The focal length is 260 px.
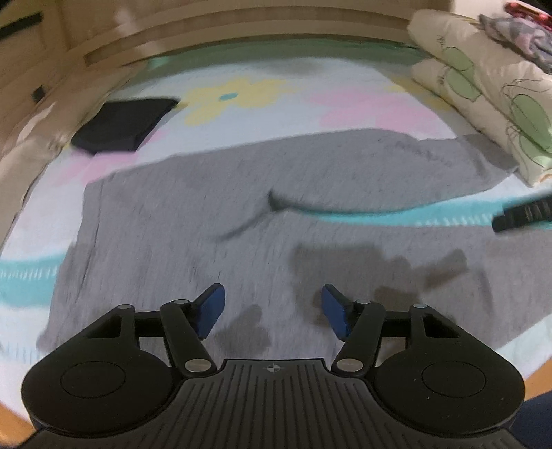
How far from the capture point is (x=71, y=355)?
0.053 metres

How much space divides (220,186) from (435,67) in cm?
69.7

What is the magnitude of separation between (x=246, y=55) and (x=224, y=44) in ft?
0.735

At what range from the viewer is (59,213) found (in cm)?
36.9

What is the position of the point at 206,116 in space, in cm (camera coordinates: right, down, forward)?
(-15.0, -26.6, 52.3)

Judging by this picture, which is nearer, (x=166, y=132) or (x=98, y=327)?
(x=98, y=327)

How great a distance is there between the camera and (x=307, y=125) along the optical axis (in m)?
0.466

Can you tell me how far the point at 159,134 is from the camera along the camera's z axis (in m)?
0.495

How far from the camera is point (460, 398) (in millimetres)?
39

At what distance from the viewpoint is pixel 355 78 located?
62.0cm

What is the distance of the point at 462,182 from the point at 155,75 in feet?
3.414

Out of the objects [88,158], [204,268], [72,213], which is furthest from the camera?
[88,158]

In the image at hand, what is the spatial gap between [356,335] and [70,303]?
333 mm

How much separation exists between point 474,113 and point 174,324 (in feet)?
2.335

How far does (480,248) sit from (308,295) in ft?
0.833

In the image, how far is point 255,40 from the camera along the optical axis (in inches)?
35.05

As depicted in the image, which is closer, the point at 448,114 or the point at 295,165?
the point at 295,165

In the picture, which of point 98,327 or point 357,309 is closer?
point 98,327

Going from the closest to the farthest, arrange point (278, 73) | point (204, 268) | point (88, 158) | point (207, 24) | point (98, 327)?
point (98, 327)
point (204, 268)
point (88, 158)
point (278, 73)
point (207, 24)

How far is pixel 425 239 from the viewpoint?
28.2 centimetres

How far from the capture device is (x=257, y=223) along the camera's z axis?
1.008 feet

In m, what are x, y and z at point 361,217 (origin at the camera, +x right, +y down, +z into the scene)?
(0.113, -0.022, 0.317)

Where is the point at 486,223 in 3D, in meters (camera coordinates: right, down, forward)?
(0.334, -0.017, 0.297)
